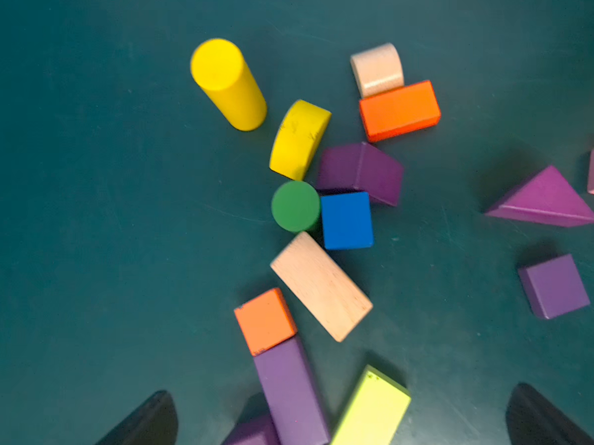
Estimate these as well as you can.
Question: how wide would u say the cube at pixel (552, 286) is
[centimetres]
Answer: I'd estimate 3.3 cm.

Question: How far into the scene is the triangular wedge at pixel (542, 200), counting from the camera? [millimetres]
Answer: Approximately 197 mm.

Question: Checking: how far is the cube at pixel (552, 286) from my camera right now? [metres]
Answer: It's 0.204 m away.

